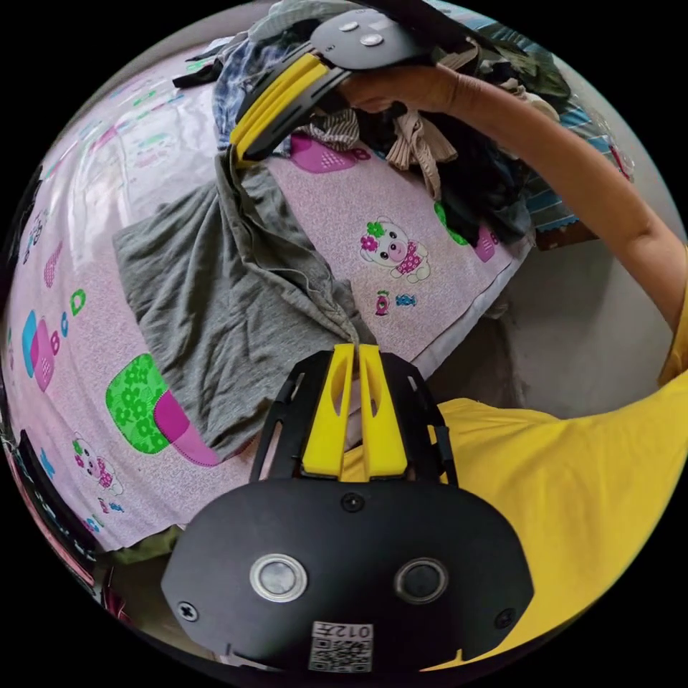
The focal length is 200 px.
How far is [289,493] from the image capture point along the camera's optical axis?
4.8cm

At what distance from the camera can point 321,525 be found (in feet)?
0.13

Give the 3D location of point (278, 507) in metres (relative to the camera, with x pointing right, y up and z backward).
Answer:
(-0.019, -0.044, -0.044)

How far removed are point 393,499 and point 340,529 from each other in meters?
0.02

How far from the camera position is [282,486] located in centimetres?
4.9

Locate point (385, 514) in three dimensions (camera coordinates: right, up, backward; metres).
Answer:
(0.011, -0.044, -0.043)

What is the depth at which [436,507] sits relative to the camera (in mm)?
43

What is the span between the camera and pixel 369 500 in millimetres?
47

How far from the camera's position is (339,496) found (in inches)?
1.88

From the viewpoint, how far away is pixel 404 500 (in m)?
0.05

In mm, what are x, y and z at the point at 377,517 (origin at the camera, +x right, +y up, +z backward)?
(8, -45, -43)

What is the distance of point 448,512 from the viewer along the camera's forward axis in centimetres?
4.2

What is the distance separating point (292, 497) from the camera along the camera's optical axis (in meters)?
0.05
